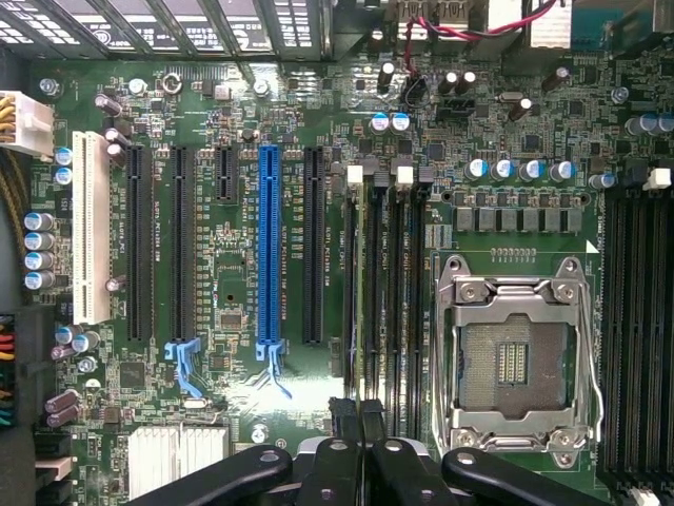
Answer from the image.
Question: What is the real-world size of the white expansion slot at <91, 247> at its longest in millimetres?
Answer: 85mm

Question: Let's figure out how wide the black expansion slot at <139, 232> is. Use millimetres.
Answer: 12mm

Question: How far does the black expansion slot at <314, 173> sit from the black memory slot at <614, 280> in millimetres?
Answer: 153mm

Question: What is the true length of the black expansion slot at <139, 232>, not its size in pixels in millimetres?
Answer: 89mm

